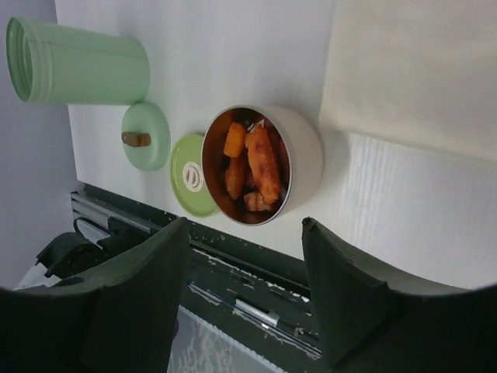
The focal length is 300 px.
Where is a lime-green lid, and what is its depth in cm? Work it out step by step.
Pixel: (192, 194)
Edges: (182, 137), (198, 216)
Span in pixels = √((198 − 182)² + (216 − 137)²) = 81 px
True span ≈ 11.1 cm
Depth = focal length × true span / span in pixels = 300 × 11.1 / 81 = 41.1 cm
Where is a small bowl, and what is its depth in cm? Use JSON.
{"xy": [300, 139], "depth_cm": 27.0}
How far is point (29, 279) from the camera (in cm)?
45.0
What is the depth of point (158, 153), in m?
0.456
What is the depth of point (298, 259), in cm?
34.4
